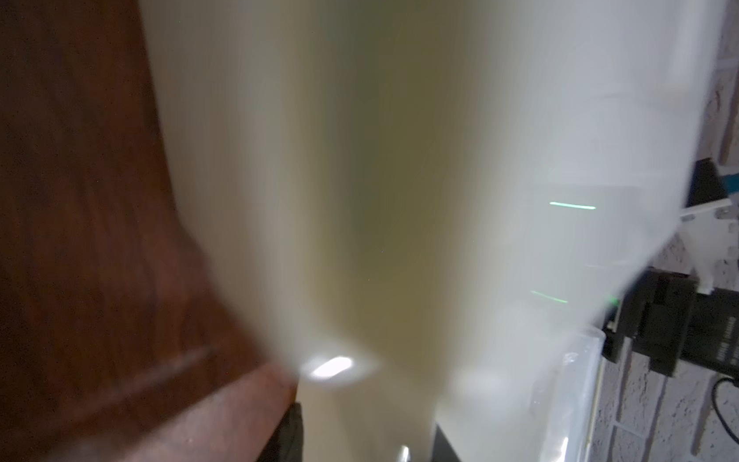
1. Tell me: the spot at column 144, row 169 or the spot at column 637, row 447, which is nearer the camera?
The spot at column 144, row 169
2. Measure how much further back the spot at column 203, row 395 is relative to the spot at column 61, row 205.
Around 0.027 m
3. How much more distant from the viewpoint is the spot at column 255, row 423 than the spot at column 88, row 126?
Around 0.040 m
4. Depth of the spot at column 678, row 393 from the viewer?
Around 0.467 m
